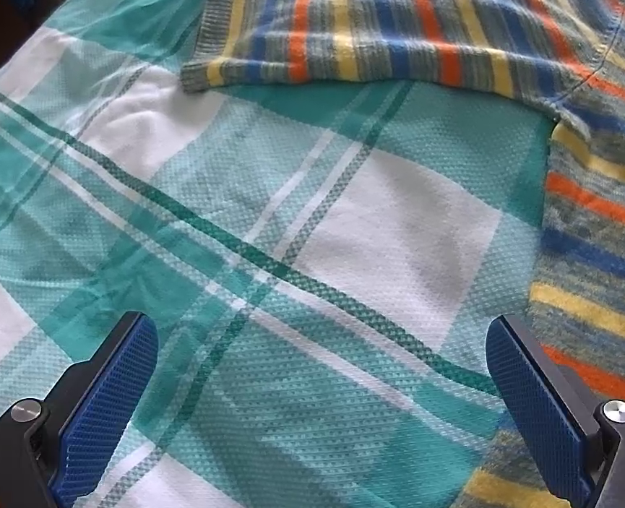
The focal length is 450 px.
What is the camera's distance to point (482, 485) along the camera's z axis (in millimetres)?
138

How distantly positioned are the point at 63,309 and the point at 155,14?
0.23 m

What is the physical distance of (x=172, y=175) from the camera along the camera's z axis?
228mm

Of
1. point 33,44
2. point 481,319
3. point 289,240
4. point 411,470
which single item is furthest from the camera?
point 33,44

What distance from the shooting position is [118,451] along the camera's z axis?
0.16 meters

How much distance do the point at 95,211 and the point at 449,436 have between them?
20.7 cm

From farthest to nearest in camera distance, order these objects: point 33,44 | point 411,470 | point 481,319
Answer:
point 33,44 > point 481,319 > point 411,470

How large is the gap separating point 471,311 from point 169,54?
0.25m

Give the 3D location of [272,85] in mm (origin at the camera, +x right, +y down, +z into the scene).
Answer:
(-24, -98, 248)

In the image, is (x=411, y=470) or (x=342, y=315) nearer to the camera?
(x=411, y=470)

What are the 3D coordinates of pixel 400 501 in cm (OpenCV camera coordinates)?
(3.2, 9.3, 14.5)

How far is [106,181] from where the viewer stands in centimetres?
23.4

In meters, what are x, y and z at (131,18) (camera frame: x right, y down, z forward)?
(-0.145, -0.181, 0.295)

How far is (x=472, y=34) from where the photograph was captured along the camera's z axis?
0.755 feet

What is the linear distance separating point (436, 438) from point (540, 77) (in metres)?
0.19

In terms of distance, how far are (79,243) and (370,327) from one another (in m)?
0.16

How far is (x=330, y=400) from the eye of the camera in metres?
0.17

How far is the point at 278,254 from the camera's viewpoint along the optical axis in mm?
198

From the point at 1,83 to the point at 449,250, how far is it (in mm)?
385

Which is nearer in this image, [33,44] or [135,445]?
[135,445]

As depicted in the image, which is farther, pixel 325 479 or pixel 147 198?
pixel 147 198

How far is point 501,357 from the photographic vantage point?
4.23 inches

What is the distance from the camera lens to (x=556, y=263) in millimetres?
174
